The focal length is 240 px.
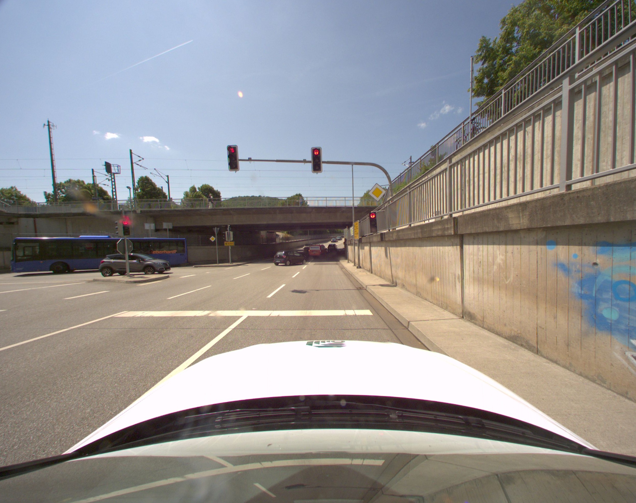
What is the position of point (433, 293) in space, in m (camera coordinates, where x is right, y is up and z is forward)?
(2.74, -1.06, 5.88)

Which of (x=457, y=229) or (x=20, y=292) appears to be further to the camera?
(x=20, y=292)

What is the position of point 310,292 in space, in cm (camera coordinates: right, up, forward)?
(-43, -153, 871)

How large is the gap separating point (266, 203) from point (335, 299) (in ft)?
76.3

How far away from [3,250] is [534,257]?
3908 centimetres

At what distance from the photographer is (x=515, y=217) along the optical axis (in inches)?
122

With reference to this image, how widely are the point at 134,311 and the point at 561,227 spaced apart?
27.4 feet

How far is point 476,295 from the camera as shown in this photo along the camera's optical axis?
4169 millimetres

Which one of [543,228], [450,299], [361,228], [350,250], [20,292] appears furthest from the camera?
[350,250]

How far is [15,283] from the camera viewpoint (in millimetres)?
14148

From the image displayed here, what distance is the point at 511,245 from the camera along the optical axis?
3.33m

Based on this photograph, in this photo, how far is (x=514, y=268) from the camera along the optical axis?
3.29 metres

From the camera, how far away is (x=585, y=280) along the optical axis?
2395 millimetres

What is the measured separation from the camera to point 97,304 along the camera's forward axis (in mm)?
6955

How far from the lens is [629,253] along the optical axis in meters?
2.04

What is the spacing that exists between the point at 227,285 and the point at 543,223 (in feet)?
34.9

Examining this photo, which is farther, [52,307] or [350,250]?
[350,250]

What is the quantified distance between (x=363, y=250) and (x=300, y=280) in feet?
20.1

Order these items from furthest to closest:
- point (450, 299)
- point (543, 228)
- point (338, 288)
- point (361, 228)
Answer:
1. point (361, 228)
2. point (338, 288)
3. point (450, 299)
4. point (543, 228)

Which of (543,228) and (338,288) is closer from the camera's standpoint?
(543,228)

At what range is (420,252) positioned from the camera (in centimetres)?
652

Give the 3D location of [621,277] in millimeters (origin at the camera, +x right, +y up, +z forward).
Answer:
(2653, -243, 2108)

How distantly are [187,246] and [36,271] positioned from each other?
1084 cm
